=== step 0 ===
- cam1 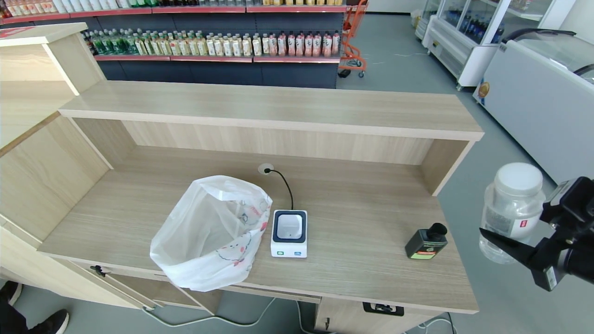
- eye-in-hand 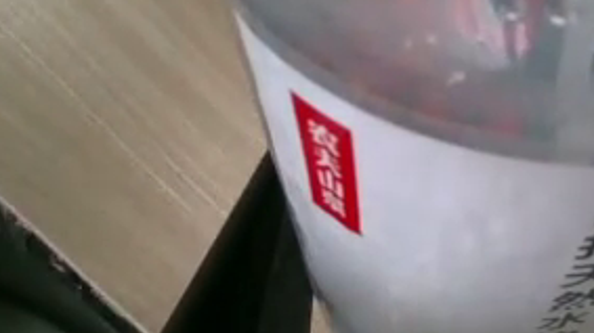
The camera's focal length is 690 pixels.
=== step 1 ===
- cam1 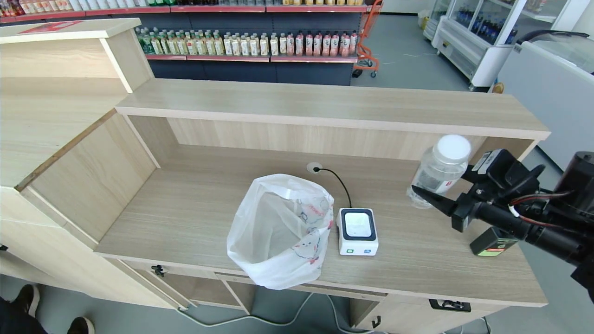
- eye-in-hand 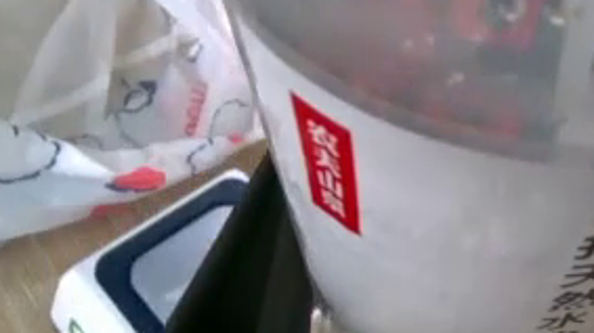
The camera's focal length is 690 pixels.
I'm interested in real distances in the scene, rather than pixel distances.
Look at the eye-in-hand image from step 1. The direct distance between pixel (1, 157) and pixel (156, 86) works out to 12.9 cm.
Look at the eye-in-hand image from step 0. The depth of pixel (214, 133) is 42.7 cm.
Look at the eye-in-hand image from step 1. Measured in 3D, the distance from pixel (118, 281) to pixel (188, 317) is 26.9 cm.
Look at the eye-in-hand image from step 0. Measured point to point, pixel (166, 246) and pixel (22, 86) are 11.7 cm apart.
